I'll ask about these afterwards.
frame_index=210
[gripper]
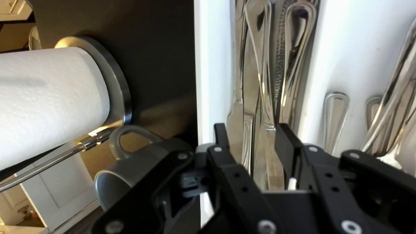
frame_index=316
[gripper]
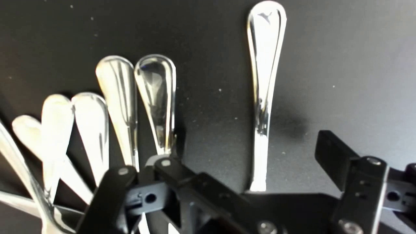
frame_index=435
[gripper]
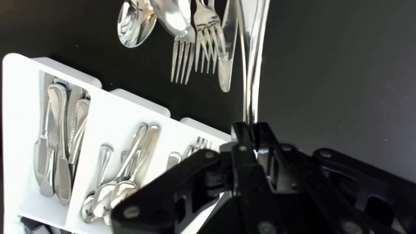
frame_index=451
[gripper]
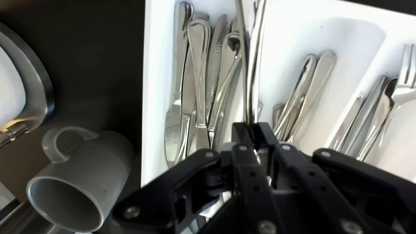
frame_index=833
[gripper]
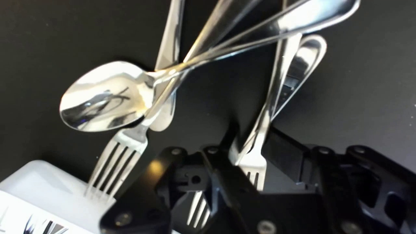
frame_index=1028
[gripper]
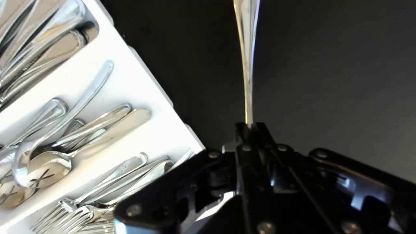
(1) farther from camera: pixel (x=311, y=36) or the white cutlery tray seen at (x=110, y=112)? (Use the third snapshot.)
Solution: the white cutlery tray seen at (x=110, y=112)
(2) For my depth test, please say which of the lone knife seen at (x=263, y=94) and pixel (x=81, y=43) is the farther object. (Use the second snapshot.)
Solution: the lone knife seen at (x=263, y=94)
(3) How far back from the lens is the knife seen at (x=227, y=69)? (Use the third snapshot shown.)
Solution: around 0.285 meters
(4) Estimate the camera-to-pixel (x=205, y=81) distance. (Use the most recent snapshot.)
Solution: around 0.237 meters
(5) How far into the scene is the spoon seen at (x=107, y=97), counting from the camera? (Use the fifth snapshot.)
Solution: around 0.140 meters
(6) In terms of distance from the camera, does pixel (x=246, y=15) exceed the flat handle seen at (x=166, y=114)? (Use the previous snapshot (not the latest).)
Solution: no
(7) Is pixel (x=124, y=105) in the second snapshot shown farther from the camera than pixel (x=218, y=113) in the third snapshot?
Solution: no
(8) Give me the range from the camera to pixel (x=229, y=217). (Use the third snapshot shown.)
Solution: around 0.083 meters
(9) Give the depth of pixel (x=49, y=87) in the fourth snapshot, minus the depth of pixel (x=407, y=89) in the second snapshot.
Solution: 0.144 meters
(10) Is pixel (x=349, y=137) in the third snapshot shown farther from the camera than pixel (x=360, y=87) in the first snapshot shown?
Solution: yes
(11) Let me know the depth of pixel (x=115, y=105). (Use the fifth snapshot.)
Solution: around 0.143 meters
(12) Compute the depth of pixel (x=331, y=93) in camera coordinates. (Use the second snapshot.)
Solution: around 0.163 meters
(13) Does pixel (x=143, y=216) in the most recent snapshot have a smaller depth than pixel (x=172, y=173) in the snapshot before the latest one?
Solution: yes
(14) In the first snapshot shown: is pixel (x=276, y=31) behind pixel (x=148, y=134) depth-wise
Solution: no
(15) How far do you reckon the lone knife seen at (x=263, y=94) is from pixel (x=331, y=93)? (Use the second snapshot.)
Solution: around 0.049 meters
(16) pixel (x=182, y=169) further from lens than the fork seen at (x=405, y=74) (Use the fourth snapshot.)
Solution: no
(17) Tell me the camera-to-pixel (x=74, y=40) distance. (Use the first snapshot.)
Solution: around 0.342 meters
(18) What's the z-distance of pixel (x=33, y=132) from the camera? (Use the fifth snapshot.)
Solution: around 0.178 meters
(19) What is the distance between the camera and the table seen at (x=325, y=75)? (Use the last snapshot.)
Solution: around 0.225 meters
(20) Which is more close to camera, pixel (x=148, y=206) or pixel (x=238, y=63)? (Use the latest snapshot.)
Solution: pixel (x=148, y=206)
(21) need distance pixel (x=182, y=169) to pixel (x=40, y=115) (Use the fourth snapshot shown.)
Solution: around 0.310 meters
